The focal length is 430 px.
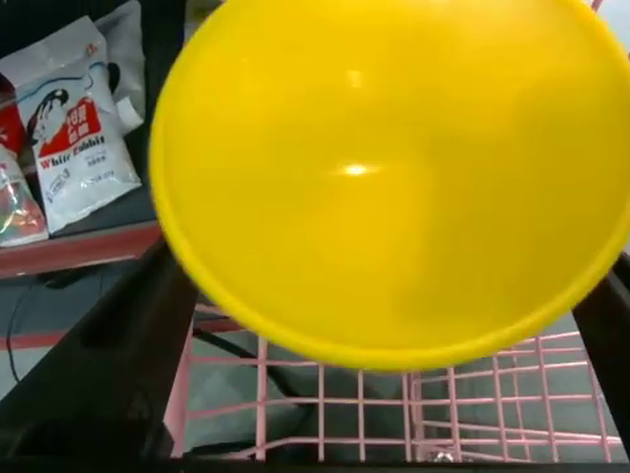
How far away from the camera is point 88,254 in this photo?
531 mm

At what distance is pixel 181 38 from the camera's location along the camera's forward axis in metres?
0.535

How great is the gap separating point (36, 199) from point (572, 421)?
0.854 metres

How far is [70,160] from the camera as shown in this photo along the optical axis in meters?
0.502

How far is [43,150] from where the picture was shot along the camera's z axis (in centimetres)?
51.1

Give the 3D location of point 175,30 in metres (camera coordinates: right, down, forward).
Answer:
(-0.168, -0.250, 0.542)

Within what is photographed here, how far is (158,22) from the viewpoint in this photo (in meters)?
0.553

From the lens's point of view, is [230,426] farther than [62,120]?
Yes

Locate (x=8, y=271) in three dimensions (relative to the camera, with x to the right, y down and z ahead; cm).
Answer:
(-38.7, 4.4, 58.1)

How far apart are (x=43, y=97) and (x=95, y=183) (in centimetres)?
12.5

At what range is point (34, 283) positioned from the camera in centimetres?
105.9

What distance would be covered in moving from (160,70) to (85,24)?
0.277ft

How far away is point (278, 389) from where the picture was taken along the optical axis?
0.925m

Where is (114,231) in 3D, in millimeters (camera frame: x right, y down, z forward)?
(-217, -5, 493)

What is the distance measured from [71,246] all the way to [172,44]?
26.7cm

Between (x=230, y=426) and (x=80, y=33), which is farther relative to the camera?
(x=230, y=426)

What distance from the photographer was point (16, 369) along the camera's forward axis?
3.678ft

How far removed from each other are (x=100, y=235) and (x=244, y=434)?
22.47 inches

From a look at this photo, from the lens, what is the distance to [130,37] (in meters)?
0.538

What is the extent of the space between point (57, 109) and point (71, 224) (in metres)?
0.129
